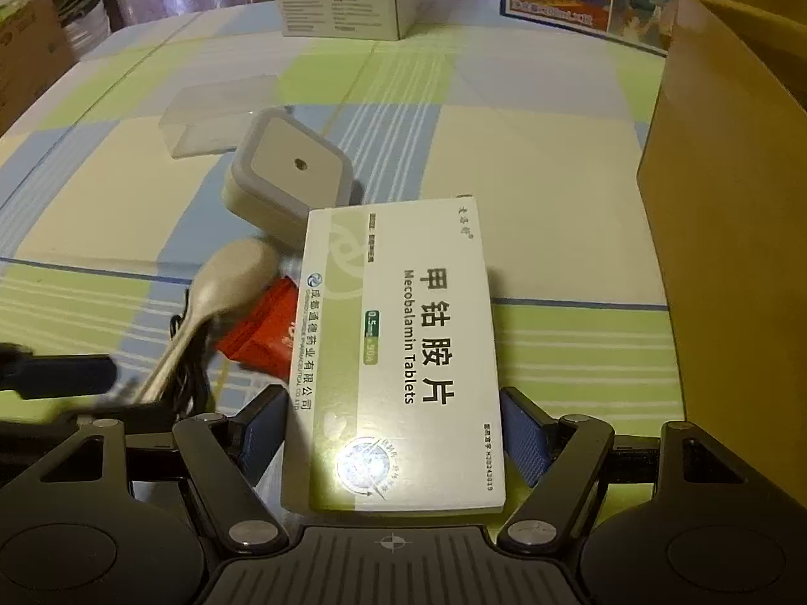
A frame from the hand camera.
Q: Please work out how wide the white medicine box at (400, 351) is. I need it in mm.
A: The white medicine box at (400, 351): about 61 millimetres.
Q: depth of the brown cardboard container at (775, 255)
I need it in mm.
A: Looks like 108 millimetres.
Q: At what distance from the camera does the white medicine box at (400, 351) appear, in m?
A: I'd estimate 0.138 metres.
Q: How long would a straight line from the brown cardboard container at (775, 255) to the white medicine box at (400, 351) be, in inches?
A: Best guess: 4.7 inches.
